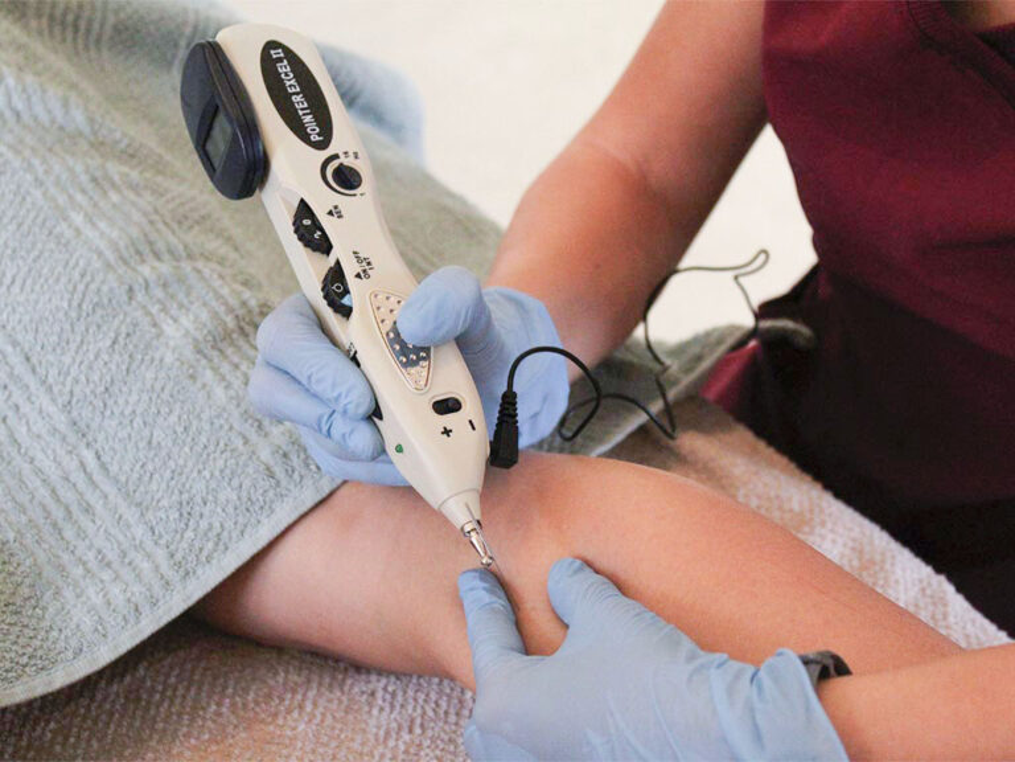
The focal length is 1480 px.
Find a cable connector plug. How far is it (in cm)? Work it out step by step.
Pixel: (505, 431)
Opposite edges: (502, 467), (509, 386)
Span in the image = sqrt((509 - 502)^2 + (467 - 386)^2) = 81 px
Actual span ≈ 3.2 cm
Depth = focal length * actual span / span in the image = 1480 * 3.2 / 81 = 58.5 cm
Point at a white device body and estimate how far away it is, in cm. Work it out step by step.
Pixel: (370, 282)
Opposite edges: (247, 24), (473, 520)
Span in the image = sqrt((473 - 247)^2 + (520 - 24)^2) = 545 px
Actual span ≈ 22.0 cm
Depth = focal length * actual span / span in the image = 1480 * 22.0 / 545 = 59.7 cm
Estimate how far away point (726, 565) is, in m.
0.58
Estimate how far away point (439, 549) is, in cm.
63.1
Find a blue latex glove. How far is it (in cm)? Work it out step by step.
Pixel: (628, 685)
Opposite edges: (472, 654), (834, 730)
Span in the image = sqrt((834 - 472)^2 + (730 - 654)^2) = 370 px
Actual span ≈ 13.3 cm
Depth = focal length * actual span / span in the image = 1480 * 13.3 / 370 = 53.2 cm
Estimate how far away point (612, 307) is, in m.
0.77
